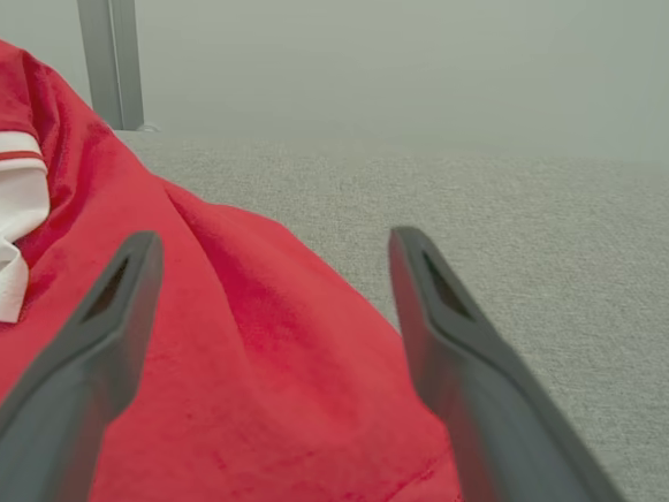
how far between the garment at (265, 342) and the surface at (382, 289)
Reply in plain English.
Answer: Straight line: 10 cm.
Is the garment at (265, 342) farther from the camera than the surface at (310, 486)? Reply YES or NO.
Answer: YES.
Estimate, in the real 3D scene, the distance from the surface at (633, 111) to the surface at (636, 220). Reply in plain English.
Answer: Roughly 44 cm in a straight line.
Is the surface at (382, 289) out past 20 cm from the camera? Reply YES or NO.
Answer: YES.
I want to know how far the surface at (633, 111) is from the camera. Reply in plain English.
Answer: The depth is 77 cm.
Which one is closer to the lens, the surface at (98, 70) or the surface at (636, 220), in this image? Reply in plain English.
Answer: That's the surface at (636, 220).
